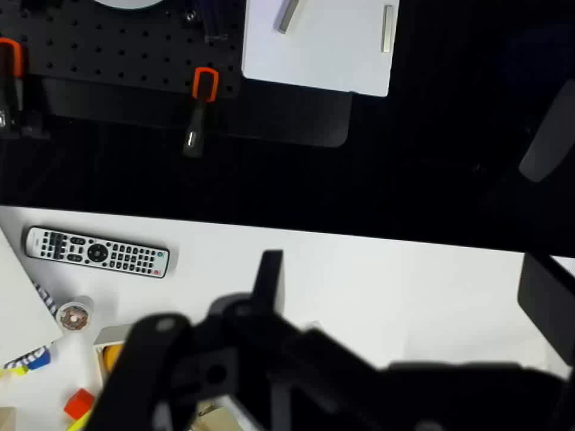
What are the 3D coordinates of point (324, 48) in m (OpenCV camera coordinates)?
(0.050, -0.220, 0.575)

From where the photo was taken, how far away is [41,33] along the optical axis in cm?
51.4

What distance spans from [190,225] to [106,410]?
659mm

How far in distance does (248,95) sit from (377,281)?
42.3 cm

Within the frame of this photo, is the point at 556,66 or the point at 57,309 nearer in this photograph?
the point at 57,309

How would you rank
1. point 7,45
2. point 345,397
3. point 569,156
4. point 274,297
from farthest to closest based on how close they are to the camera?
point 569,156, point 7,45, point 274,297, point 345,397

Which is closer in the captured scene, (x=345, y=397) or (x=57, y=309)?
(x=345, y=397)

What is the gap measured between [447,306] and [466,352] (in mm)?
116

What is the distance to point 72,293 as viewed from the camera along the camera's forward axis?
2.353ft

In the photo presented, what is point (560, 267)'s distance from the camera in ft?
0.44

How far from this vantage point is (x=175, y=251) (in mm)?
735

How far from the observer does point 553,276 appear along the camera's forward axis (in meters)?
0.13

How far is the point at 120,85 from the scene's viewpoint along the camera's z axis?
1.797 feet

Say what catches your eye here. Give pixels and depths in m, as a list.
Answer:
- table (206, 264): 0.747 m

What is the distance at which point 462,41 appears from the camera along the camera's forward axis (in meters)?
1.50

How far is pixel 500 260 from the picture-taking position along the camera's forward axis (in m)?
0.84

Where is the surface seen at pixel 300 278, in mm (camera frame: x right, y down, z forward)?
(25, 111, 780)

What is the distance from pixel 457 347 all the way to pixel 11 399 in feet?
2.60
